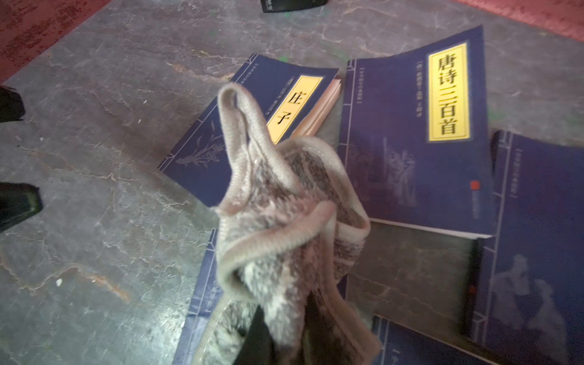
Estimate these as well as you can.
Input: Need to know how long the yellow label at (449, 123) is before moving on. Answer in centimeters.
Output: Approx. 9.1 centimeters.
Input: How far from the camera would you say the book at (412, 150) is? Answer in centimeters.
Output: Approx. 20.5 centimeters.
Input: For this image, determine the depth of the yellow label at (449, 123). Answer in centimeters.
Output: Approx. 19.7 centimeters.
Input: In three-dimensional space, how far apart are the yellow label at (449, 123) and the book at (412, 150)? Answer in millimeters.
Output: Approx. 39 millimeters.
